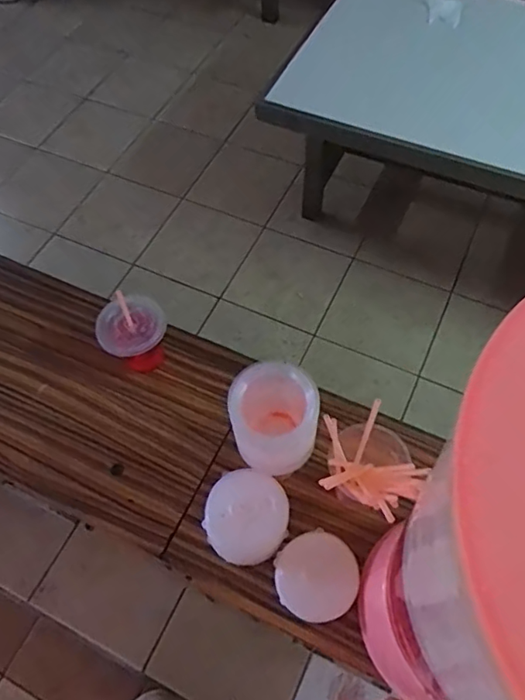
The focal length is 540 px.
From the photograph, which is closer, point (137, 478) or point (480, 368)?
point (480, 368)

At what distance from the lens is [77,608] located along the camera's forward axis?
1.191 m

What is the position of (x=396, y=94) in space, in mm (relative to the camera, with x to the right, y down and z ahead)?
(342, -656, 1385)

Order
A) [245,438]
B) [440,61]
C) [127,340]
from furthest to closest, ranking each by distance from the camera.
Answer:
[440,61]
[127,340]
[245,438]

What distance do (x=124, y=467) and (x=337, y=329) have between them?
883 mm

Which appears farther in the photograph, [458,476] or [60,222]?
[60,222]

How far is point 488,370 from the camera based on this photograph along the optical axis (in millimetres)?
228

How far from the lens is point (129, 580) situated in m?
1.189

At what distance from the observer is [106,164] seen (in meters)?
1.738

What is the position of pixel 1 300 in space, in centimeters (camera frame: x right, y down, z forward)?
(-43.2, -8.1, 89.6)

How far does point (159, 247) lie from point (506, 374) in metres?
1.461

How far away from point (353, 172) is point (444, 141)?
0.276 metres

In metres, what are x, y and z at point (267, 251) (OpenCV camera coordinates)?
(0.015, -0.293, 1.602)

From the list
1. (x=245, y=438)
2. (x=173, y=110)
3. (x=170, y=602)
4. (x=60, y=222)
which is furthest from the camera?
(x=173, y=110)

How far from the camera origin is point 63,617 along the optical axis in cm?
118.9

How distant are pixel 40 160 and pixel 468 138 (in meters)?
1.204

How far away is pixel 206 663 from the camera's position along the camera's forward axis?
1127 millimetres

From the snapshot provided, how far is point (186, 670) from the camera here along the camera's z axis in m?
1.121

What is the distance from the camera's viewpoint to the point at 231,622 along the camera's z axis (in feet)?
3.755

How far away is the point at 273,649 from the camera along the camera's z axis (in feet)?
3.684

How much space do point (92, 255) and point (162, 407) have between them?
97.9cm

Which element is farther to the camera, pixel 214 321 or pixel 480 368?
pixel 214 321

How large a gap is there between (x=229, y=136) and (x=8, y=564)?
4.463 ft
